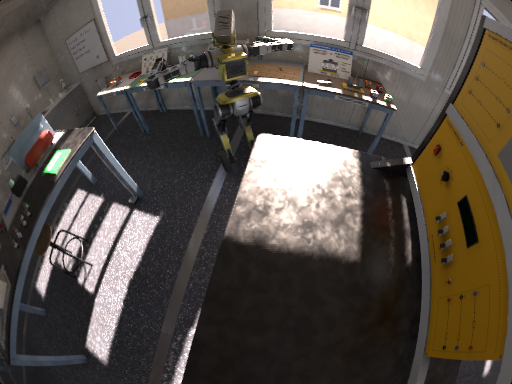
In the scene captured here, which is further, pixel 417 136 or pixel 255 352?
pixel 417 136

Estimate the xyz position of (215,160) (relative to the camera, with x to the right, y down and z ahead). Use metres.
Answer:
(-0.420, -0.327, 1.948)

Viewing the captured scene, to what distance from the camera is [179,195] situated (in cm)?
173.2

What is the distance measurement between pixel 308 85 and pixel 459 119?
4.139ft

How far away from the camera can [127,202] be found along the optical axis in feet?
5.604

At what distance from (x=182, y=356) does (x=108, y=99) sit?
395.6cm

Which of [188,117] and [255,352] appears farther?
[188,117]

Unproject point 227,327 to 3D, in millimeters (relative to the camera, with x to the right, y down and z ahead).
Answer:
(-77, 368, 429)

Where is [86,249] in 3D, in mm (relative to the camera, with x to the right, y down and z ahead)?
(-1793, 608, 1410)

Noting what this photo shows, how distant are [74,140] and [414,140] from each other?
3713 millimetres

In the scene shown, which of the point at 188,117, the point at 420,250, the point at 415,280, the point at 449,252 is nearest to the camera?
the point at 449,252

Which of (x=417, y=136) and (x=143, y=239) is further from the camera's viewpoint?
(x=417, y=136)

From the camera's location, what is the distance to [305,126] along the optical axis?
2.208 meters

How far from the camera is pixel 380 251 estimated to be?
1.704ft

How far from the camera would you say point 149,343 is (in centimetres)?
100.8

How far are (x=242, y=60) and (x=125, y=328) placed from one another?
7.219 ft

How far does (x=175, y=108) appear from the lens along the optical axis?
2.551 metres

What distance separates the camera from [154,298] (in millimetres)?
1220

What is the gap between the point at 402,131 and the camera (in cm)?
192.8

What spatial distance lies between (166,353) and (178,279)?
25.09 inches

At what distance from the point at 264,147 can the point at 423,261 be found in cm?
74.1

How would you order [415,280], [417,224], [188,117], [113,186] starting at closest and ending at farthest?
1. [415,280]
2. [417,224]
3. [113,186]
4. [188,117]

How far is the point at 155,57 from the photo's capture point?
1.707 m
